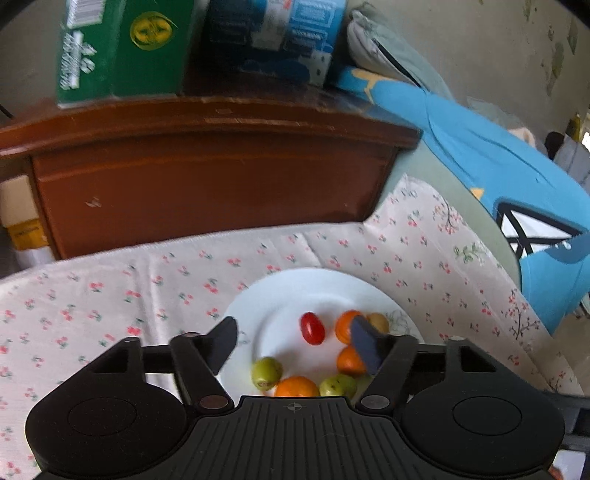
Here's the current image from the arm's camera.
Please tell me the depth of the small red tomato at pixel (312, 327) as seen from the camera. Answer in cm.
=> 23.8
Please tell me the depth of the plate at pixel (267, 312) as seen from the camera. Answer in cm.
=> 25.1
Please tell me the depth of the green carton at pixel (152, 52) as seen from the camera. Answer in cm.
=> 14.4
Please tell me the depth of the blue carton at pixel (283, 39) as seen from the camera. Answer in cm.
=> 35.5
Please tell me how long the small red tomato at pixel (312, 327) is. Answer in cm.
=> 3.1
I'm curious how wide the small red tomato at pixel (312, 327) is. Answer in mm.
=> 20
